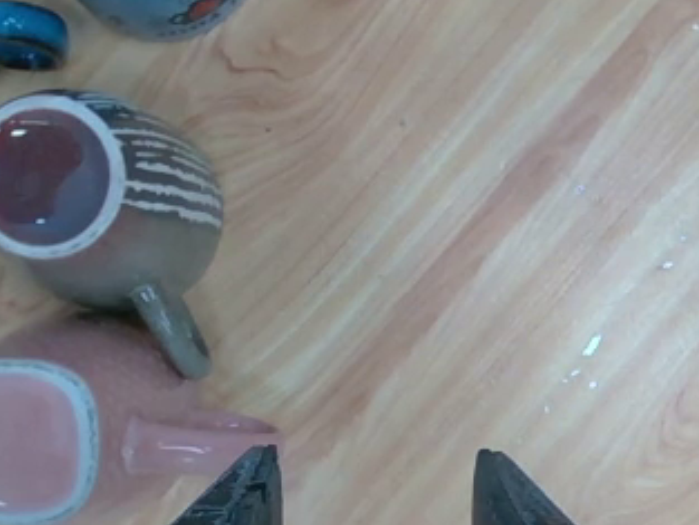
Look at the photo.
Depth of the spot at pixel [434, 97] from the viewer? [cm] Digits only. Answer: 33.7
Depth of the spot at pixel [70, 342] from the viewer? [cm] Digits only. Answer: 26.8
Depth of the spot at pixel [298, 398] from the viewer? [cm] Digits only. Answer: 33.1
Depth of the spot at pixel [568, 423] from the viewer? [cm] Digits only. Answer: 33.0
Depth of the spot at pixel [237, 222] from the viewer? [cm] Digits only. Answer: 33.5
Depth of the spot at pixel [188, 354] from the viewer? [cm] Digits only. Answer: 29.8
